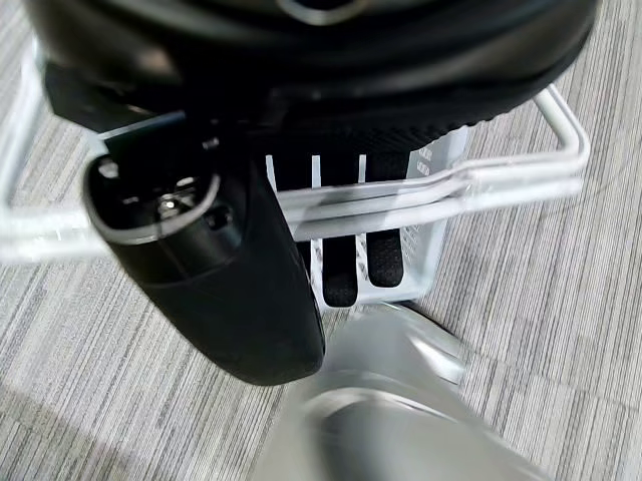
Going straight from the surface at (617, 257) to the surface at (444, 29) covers 81.6cm.
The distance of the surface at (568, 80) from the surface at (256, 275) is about 98.3cm.
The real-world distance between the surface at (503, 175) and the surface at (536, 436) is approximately 61.5cm.
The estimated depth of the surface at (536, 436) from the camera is 55.2cm.
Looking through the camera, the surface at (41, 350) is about 69.4cm away.
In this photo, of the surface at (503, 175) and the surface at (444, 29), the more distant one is the surface at (503, 175).
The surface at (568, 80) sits 72.1cm from the camera.
